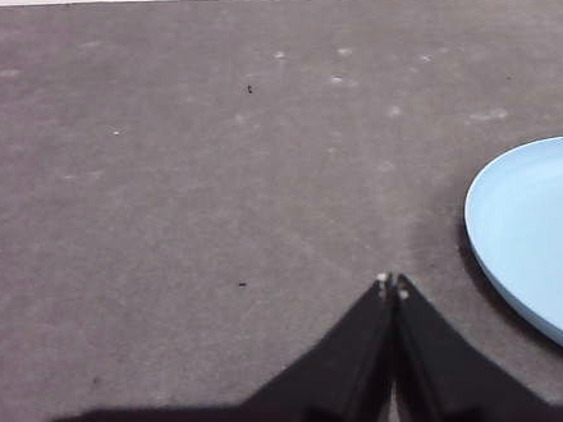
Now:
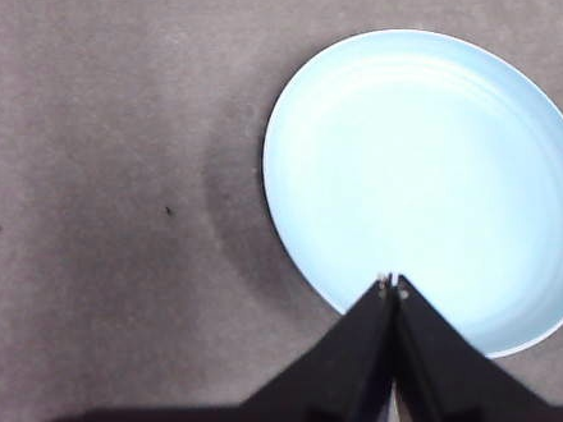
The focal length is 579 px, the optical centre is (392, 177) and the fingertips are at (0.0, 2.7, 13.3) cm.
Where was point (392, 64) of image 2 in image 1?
out of view
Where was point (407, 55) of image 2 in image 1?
out of view
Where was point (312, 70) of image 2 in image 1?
[497, 168]
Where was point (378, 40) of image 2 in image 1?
[558, 144]
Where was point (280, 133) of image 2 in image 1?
[477, 214]
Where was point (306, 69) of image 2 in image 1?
[491, 167]
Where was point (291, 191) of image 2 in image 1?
[495, 258]
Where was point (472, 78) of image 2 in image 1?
out of view
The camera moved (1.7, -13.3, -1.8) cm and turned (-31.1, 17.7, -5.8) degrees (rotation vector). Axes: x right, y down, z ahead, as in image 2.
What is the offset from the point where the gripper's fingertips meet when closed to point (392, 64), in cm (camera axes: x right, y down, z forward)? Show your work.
In image 1: out of view, so can't triangulate
Depth by eye ≈ 35.4 cm
Right of the camera = (x − centre x) × depth ÷ focal length = (392 − 392) × 35.4 ÷ 579 = 0.0 cm
Down from the camera = (y − centre y) × depth ÷ focal length = (64 − 177) × 35.4 ÷ 579 = -6.9 cm
From the fingertips = (right, down, depth) − fingertips = (0.0, -6.9, 35.4) − (0.0, 2.7, 13.3) = (0.0, -9.6, 22.1) cm
If I closed now, would that point be between the fingertips? no
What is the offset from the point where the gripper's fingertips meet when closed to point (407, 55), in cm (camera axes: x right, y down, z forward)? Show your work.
In image 1: out of view, so can't triangulate
Depth by eye ≈ 35.9 cm
Right of the camera = (x − centre x) × depth ÷ focal length = (407 − 392) × 35.9 ÷ 579 = 0.9 cm
Down from the camera = (y − centre y) × depth ÷ focal length = (55 − 177) × 35.9 ÷ 579 = -7.6 cm
From the fingertips = (right, down, depth) − fingertips = (0.9, -7.6, 35.9) − (0.0, 2.7, 13.3) = (0.9, -10.3, 22.6) cm
If I closed now, would that point be between the fingertips? no
